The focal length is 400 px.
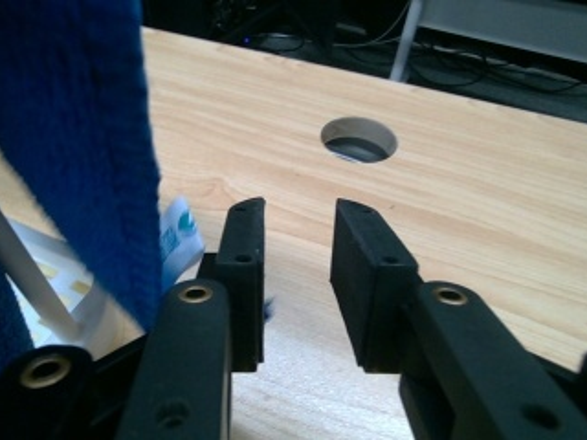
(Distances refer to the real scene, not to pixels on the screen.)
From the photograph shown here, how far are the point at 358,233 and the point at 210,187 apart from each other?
0.152 meters

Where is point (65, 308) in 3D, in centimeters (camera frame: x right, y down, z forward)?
(-7.5, 2.9, 12.5)

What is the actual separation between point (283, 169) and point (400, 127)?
9.3 centimetres

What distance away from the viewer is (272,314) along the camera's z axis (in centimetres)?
17.5

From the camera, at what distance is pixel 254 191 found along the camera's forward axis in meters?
0.226

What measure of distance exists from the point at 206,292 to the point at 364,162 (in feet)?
0.643

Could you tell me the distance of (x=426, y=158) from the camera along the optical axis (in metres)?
0.255

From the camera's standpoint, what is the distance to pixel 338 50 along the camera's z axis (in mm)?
1729

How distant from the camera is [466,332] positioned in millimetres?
62

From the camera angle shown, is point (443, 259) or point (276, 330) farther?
point (443, 259)

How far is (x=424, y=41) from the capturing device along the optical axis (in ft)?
5.638

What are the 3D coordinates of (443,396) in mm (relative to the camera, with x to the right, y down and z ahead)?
(24, 29, 66)

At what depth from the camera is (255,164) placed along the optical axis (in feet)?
0.792

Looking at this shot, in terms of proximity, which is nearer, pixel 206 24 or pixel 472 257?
pixel 472 257

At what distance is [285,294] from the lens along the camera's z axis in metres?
0.182

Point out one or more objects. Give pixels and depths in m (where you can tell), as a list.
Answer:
- cloth (17, 138)
- white tray (52, 263): 0.167 m

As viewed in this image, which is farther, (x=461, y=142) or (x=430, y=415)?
(x=461, y=142)

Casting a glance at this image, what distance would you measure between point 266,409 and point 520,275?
0.447 ft
